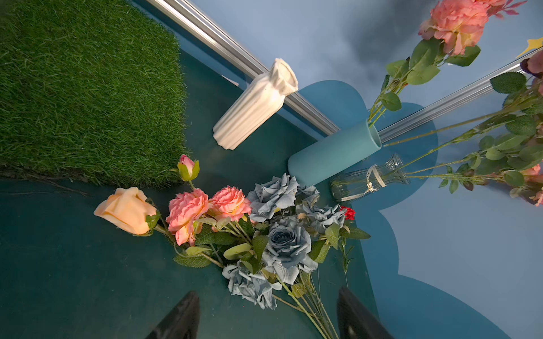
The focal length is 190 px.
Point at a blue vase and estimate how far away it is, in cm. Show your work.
Location: (334, 153)
Edge pixels: (325, 137), (342, 170)
Apparent span = √((342 − 325)² + (170 − 137)²) = 37 px
Real span ≈ 8.2 cm
Depth = focal length × real span / apparent span = 190 × 8.2 / 37 = 42.1 cm
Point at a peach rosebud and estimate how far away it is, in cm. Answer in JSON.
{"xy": [125, 210], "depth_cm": 20.4}
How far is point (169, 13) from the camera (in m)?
0.308
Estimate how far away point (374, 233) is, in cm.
69.9
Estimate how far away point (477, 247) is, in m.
0.514
